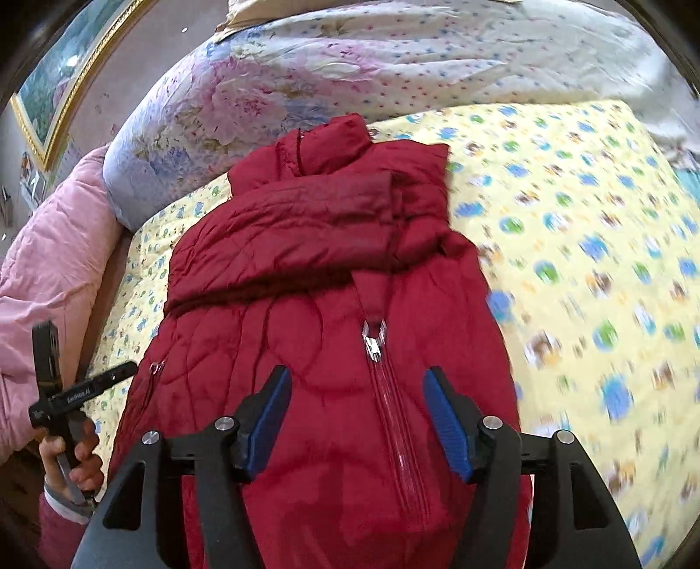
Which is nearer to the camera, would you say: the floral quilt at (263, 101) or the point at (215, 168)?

floral quilt at (263, 101)

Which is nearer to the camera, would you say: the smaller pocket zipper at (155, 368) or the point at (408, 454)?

point at (408, 454)

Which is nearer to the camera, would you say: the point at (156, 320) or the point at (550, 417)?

point at (550, 417)

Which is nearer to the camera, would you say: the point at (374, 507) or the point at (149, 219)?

point at (374, 507)

